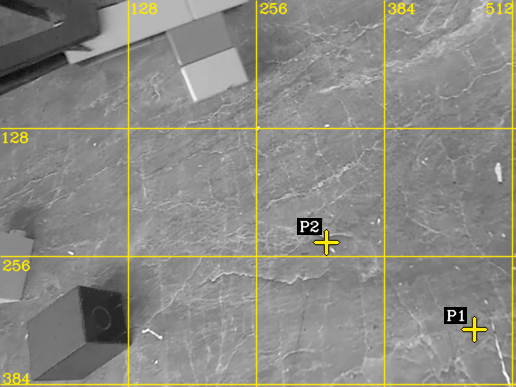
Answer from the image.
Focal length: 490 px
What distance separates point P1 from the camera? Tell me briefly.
206 mm or so.
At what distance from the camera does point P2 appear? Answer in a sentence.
The camera is 256 mm from point P2.
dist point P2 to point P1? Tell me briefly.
Roughly 83 mm in a straight line.
